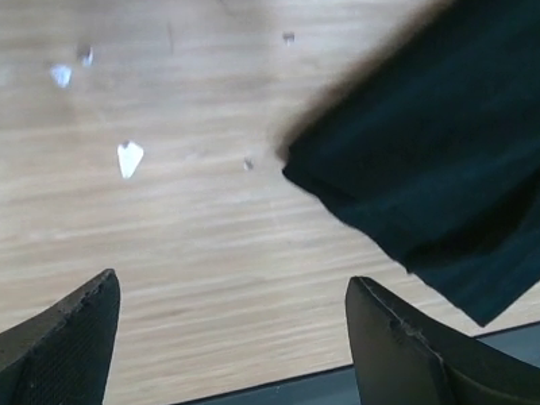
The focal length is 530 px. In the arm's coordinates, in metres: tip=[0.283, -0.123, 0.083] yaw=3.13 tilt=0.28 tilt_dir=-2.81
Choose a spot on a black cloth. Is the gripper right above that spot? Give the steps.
Black cloth: at (509, 142)
Going straight down, the gripper lands at: (189, 138)
Gap right in the image ≈ 0.142 m
Gap up in the image ≈ -0.025 m
Image right, in the arm's axes = (cos(yaw), sin(yaw)) = (cos(3.13), sin(3.13)) = (-1.000, 0.012)
Image up, in the arm's axes = (-sin(yaw), cos(yaw)) = (-0.012, -1.000)
Move = gap right · image right + gap up · image up = 0.142 · (-1.000, 0.012) + (-0.025) · (-0.012, -1.000) = (-0.142, 0.027) m
New position = tip + move = (0.283, -0.123) + (-0.142, 0.027) = (0.141, -0.096) m
Length of the move = √((-0.142)² + 0.027²) = 0.145 m
Lined up (within 0.02 m)? 0.145 ≥ 0.02, so no
